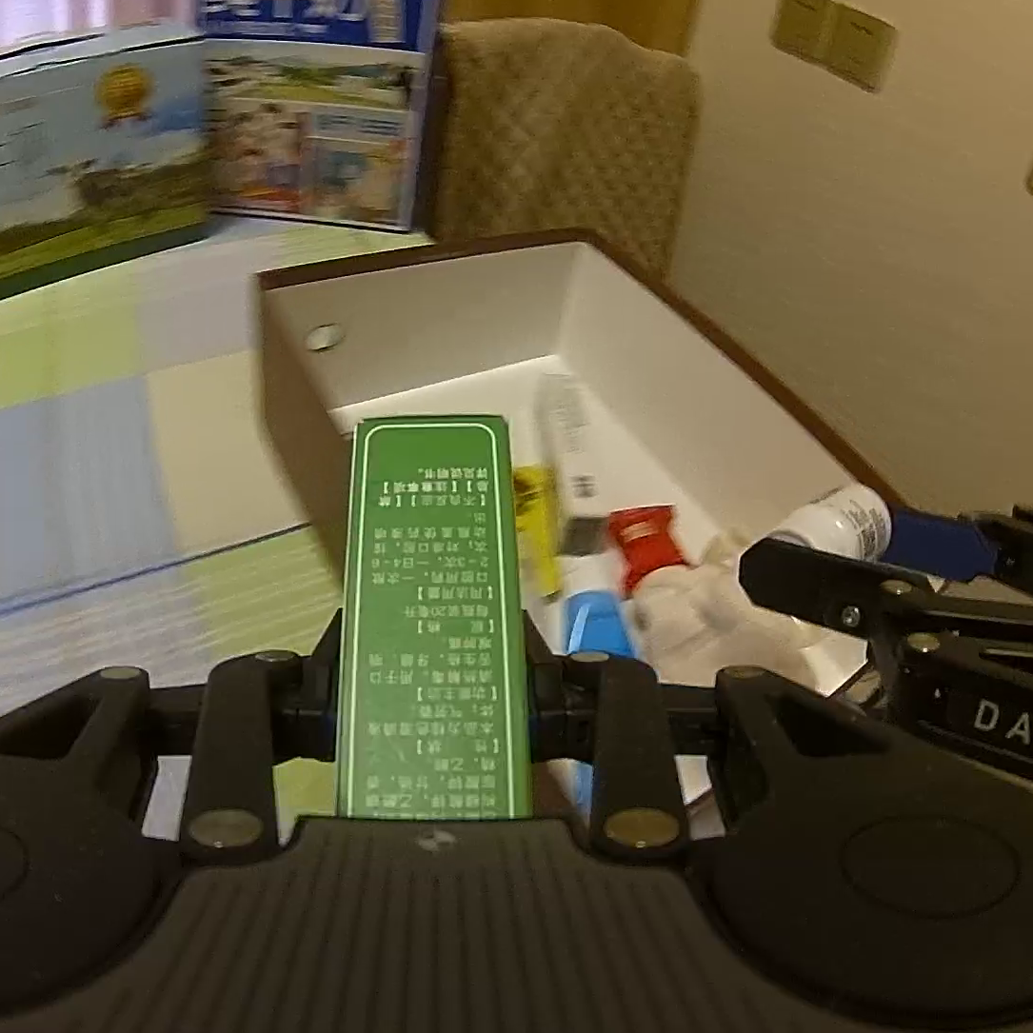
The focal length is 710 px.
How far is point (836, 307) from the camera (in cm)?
78.2
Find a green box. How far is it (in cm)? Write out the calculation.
Position in the image: (431, 661)
Edge pixels: (344, 617), (522, 617)
Span in pixels = 522 - 344 = 178 px
Physical span ≈ 2.8 cm
Depth = focal length · physical span / span in pixels = 710 · 2.8 / 178 = 11.2 cm
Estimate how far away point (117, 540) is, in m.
0.385
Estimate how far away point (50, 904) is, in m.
0.044
